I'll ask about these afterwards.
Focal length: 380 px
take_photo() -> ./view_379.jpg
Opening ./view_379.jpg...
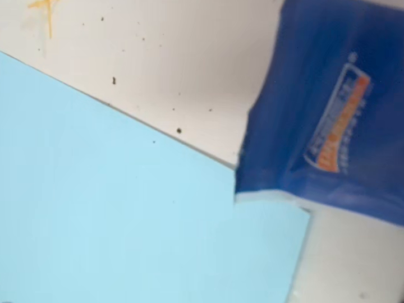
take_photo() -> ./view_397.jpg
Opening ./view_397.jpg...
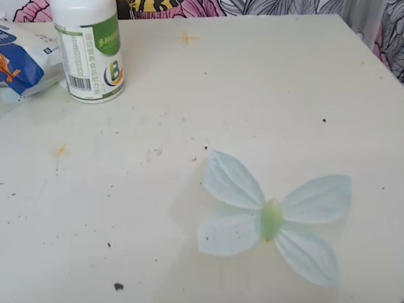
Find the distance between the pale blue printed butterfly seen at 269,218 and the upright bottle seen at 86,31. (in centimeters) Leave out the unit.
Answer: 18.6
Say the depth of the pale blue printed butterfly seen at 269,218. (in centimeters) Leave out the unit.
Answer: 25.0
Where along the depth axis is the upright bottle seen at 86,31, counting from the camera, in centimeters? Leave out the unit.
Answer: 28.2
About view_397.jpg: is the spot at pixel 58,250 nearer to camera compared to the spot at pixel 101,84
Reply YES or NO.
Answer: YES
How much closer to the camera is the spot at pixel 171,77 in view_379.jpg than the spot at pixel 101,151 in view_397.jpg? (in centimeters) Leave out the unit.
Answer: 13.7
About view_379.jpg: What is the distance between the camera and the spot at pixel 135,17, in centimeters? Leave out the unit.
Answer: 16.0
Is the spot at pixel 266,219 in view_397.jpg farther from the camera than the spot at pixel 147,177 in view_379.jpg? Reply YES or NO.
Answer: YES
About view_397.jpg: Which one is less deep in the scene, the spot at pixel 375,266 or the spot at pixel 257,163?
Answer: spot at pixel 375,266
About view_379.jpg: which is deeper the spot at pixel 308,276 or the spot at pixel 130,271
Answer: spot at pixel 130,271
